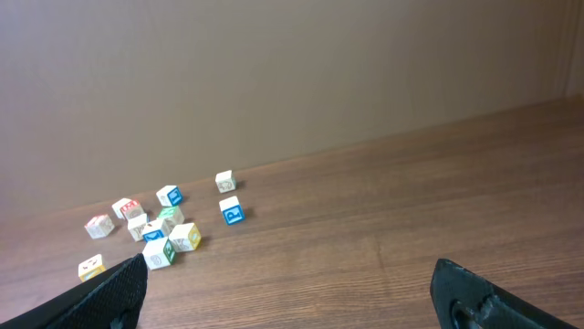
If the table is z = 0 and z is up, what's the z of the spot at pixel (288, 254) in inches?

0.0

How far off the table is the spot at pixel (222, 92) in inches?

6.7

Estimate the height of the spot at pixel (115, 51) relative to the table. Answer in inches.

11.5

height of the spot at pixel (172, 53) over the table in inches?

10.3

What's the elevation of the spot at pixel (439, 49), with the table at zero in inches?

6.0

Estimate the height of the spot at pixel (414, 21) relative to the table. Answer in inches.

8.2

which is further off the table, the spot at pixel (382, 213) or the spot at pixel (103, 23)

spot at pixel (103, 23)

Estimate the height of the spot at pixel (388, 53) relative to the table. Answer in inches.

6.5

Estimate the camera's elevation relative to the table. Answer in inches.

10.0

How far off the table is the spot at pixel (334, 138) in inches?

0.9

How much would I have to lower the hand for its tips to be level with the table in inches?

7.3

